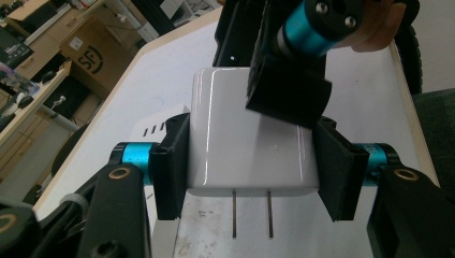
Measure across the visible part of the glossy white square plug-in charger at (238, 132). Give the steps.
True size ≈ 4.7 cm
Endpoints: (190, 132), (310, 132)
Apparent size = 310 - 190 = 120 px
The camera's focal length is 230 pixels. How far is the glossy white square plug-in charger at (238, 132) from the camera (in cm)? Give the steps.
Depth = focal length · true size / apparent size = 230 · 4.7 / 120 = 9.0 cm
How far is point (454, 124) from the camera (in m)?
0.227
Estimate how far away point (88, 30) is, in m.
2.520
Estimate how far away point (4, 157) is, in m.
1.547
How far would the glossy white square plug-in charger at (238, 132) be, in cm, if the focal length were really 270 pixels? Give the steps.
Depth = focal length · true size / apparent size = 270 · 4.7 / 120 = 10.6 cm
